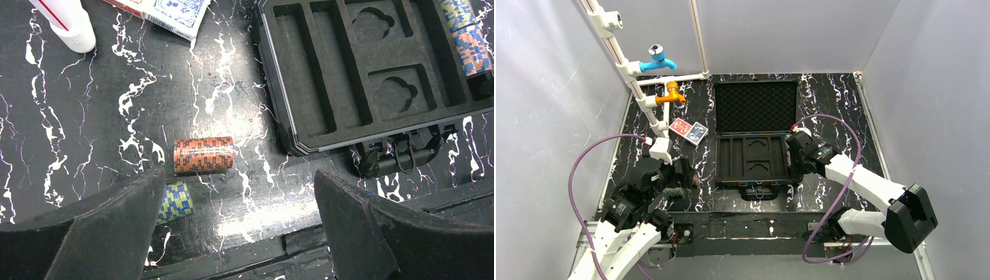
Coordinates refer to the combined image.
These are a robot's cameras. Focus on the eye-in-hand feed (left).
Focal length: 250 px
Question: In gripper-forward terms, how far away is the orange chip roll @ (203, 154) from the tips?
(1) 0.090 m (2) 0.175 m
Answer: (1) 0.090 m

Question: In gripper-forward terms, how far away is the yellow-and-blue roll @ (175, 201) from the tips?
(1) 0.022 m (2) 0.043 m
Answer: (2) 0.043 m

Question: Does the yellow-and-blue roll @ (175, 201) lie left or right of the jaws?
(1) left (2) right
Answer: (1) left

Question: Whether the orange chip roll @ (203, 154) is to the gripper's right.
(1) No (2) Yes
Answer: (1) No

